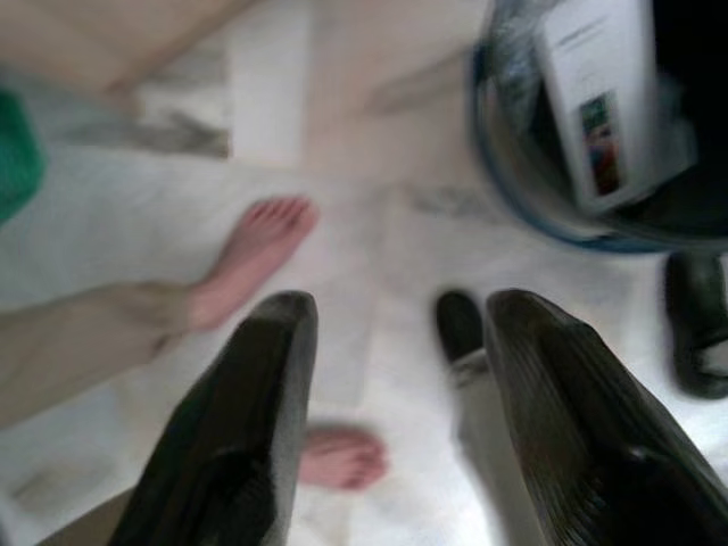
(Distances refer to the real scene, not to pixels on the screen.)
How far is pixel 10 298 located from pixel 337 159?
0.69 meters

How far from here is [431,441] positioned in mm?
630

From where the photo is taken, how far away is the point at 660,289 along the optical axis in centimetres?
58.1

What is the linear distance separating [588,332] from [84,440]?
38.20 inches

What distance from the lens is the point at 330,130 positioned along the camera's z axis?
2.106 feet

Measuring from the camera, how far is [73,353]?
412 mm

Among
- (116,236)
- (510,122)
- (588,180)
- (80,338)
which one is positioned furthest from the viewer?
(116,236)

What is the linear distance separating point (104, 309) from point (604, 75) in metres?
0.52

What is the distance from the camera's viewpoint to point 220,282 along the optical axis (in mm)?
612

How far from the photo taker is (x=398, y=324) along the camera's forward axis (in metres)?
0.63

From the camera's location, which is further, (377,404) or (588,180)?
(377,404)

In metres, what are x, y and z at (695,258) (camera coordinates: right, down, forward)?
(0.395, -0.019, 0.559)

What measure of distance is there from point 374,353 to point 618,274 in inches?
13.01

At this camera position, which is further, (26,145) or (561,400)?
(26,145)

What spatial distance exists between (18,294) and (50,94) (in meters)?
0.37

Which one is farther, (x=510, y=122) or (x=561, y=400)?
(x=510, y=122)

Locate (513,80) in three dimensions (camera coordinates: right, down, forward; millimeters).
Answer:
(120, -161, 383)

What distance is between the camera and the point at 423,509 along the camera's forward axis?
25.05 inches

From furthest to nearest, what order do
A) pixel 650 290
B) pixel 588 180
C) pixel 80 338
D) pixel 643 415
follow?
pixel 650 290, pixel 588 180, pixel 80 338, pixel 643 415

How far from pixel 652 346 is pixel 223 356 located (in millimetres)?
648

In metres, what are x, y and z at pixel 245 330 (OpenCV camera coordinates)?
(-0.020, 0.009, 0.075)

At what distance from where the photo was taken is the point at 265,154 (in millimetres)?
664

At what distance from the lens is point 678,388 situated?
585mm
